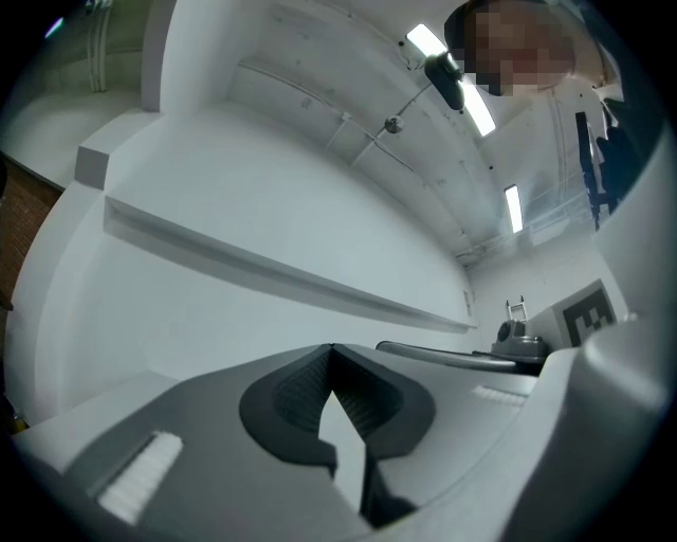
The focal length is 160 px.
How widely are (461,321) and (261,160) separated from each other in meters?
3.493

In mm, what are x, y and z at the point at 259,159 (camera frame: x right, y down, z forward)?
(-622, -885, 1076)

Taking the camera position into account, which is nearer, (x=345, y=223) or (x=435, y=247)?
(x=345, y=223)

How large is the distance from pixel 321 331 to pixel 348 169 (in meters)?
1.844

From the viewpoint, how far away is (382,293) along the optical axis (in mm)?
1299

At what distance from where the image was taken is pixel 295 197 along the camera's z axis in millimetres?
1145

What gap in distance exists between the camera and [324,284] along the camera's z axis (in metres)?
1.125

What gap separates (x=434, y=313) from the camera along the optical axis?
1.712m

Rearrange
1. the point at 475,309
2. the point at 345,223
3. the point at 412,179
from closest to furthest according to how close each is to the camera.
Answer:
the point at 345,223 < the point at 412,179 < the point at 475,309

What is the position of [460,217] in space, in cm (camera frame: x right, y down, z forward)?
(230.9, -93.7, 244.6)

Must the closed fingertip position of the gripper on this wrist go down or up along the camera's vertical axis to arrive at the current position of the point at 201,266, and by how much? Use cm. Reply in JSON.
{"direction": "up", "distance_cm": 6.3}

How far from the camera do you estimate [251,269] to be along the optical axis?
0.928 metres

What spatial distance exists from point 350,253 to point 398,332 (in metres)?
0.923

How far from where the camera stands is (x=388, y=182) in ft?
6.757

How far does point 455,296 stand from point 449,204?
5.249 feet

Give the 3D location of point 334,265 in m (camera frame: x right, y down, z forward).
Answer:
(-0.010, -0.020, 1.118)

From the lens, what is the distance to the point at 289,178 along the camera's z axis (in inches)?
46.45

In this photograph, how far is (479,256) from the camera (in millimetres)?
3225

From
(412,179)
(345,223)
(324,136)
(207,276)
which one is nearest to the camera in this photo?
(207,276)

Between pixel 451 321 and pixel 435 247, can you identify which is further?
pixel 435 247

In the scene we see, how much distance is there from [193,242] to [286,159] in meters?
1.046

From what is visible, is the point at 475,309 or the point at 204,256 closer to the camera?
the point at 204,256

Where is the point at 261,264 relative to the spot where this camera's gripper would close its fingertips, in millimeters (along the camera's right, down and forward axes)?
(-468, -77, 822)

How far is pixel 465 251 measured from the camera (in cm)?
308.7

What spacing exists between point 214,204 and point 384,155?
1.955 meters

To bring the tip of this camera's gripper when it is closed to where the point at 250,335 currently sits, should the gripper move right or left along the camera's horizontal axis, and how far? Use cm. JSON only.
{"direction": "left", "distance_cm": 49.0}

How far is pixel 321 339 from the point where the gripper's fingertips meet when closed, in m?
1.009
